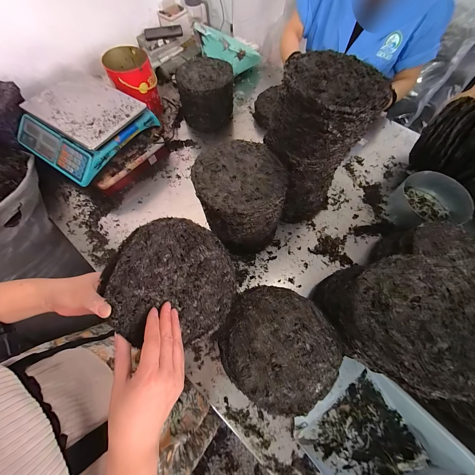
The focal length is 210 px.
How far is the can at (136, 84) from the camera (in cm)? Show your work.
Edges: (126, 45), (158, 118)
Real size ~ 30.9 cm
Apparent size = sqrt((158 - 126)**2 + (118 - 45)**2) = 80 px
Distance = focal length * real size / apparent size = 210 * 30.9 / 80 = 81.1 cm
